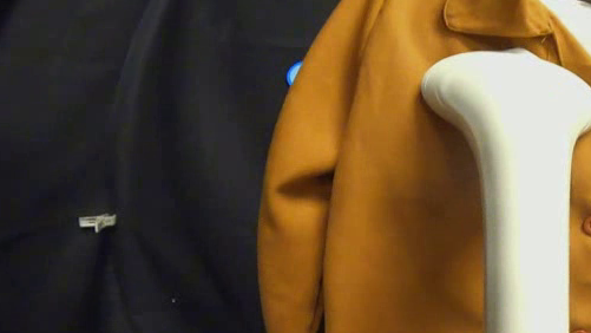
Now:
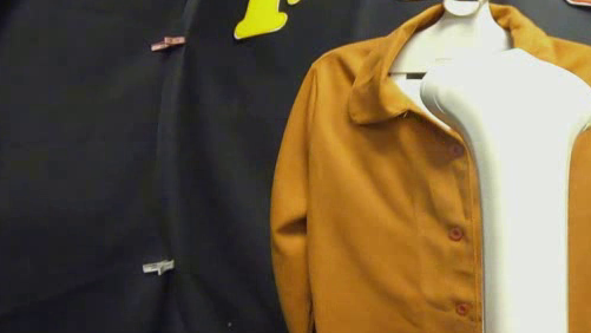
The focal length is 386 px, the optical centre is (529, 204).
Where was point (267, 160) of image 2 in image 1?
[251, 101]
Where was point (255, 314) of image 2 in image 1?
[206, 295]
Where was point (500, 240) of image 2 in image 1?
moved
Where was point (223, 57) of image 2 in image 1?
out of view
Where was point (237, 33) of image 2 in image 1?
out of view
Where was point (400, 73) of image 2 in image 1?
out of view
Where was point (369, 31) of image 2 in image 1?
out of view
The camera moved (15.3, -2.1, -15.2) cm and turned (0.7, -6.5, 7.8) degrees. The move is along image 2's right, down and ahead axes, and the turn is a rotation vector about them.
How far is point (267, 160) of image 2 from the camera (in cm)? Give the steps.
Same point in image 1: (251, 101)
Lens distortion: too large to triangulate
Depth ≈ 74.7 cm
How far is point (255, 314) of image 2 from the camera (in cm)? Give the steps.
Same point in image 1: (206, 295)
Lens distortion: too large to triangulate
Depth ≈ 80.5 cm
